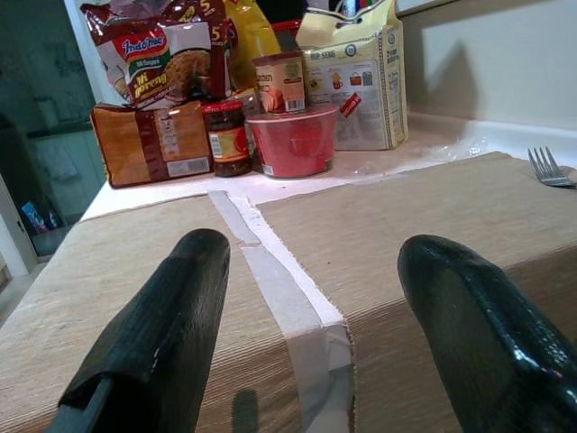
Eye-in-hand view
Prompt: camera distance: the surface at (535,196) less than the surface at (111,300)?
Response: No.

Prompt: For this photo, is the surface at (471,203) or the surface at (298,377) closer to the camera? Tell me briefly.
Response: The surface at (298,377) is nearer the lens.

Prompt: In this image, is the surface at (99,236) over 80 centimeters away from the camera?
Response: No.

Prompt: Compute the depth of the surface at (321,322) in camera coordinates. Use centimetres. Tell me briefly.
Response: 22.5 centimeters.

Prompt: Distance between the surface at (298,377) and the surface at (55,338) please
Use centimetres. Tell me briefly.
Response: About 15.8 centimeters.

